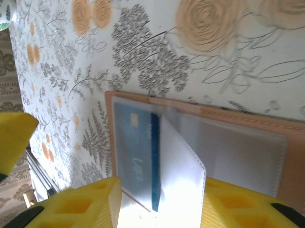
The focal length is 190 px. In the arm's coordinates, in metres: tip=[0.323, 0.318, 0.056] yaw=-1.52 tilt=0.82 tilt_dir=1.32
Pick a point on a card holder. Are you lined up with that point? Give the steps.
Card holder: at (293, 166)
Spot straight below the gripper: (200, 157)
Offset right in the picture ≈ 0.048 m
Offset up in the picture ≈ 0.012 m, after correcting for the viewing angle (in raw pixels, the point is below the landing spot)
Picture right, in the arm's axes = (cos(yaw), sin(yaw)) = (cos(-1.52), sin(-1.52)) = (0.051, -0.999)
Picture up, in the arm's axes = (-sin(yaw), cos(yaw)) = (0.999, 0.051)
Move = offset right × picture right + offset up × picture up = 0.048 × (0.051, -0.999) + 0.012 × (0.999, 0.051) = (0.014, -0.047) m
Target = tip + move = (0.323, 0.318) + (0.014, -0.047) = (0.337, 0.271) m
Distance to move = √(0.014² + (-0.047)²) = 0.049 m
Lined up (within 0.02 m)? 0.049 ≥ 0.02, so no
